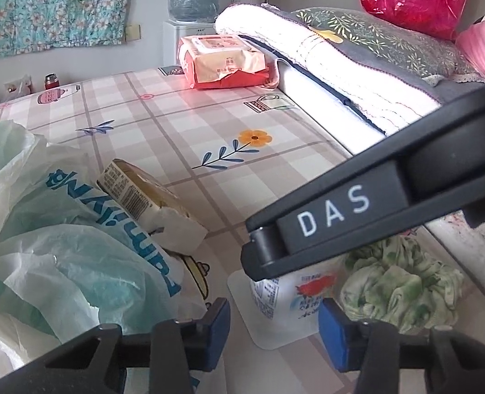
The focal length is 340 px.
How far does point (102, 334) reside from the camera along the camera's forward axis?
0.086 m

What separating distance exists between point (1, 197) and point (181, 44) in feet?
1.593

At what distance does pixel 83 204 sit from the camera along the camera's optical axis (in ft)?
0.543

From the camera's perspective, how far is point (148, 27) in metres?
1.663

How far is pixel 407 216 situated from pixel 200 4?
1739 millimetres

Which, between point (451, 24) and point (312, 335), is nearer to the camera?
point (312, 335)

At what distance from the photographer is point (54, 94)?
1.615ft

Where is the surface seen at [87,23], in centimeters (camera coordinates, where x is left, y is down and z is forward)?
(82.1, -91.0, 148.9)

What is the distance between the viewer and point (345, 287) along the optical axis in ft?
0.643

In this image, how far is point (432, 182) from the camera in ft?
0.192

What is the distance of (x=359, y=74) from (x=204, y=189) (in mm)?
251

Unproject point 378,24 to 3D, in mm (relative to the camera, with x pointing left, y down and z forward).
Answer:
(-243, -328, 547)

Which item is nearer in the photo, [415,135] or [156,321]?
[415,135]

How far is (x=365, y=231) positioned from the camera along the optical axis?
0.234ft

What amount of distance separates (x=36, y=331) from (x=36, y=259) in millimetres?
29

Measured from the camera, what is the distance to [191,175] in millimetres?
315

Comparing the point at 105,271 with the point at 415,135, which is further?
the point at 105,271

